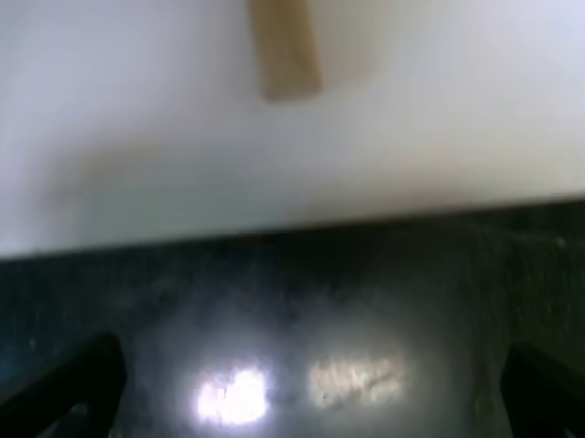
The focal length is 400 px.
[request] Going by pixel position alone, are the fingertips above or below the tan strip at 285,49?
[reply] below
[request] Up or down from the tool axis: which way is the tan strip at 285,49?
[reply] up
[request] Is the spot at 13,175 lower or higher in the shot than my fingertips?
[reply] higher
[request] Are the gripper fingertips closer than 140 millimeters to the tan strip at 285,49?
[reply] yes
